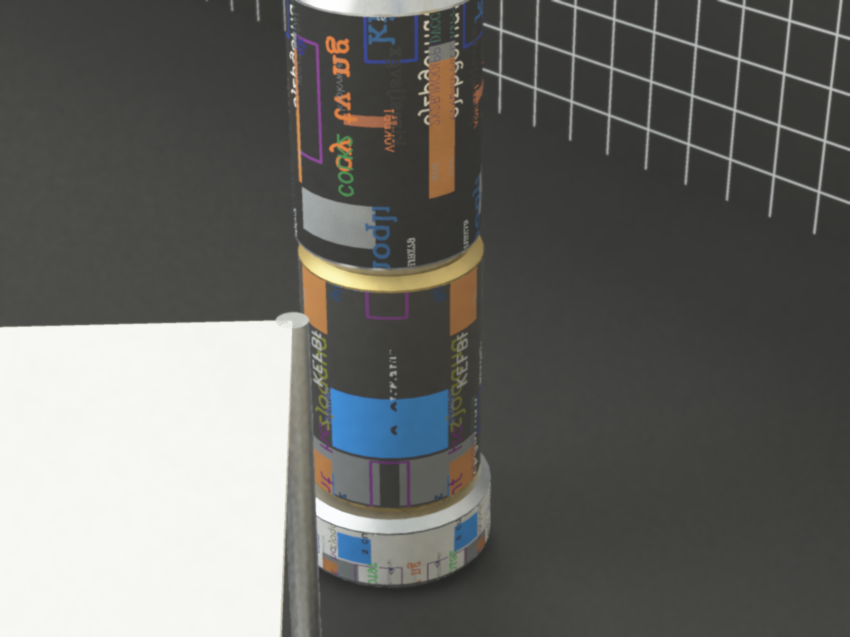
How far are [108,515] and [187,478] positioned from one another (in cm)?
2.5

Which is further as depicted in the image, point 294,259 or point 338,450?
point 294,259

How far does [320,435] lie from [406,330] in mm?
69

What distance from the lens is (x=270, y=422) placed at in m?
0.498

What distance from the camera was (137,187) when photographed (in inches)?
43.18

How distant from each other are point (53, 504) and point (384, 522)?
0.931 ft

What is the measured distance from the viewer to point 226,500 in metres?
0.465

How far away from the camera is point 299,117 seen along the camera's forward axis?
2.194 feet

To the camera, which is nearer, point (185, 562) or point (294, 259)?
point (185, 562)

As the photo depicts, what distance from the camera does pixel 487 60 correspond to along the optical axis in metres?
1.189

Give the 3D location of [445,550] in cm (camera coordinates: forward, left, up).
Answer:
(74.5, -0.8, -9.6)

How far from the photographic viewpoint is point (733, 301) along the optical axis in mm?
968

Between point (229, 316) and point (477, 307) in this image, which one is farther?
point (229, 316)

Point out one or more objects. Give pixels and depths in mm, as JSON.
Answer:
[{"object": "can", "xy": [395, 381], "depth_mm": 703}]

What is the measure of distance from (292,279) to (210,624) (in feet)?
1.898

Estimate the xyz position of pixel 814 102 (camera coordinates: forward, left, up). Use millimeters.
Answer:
(1006, -219, 122)

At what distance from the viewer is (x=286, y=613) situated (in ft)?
2.417

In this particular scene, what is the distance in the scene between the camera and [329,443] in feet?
2.394
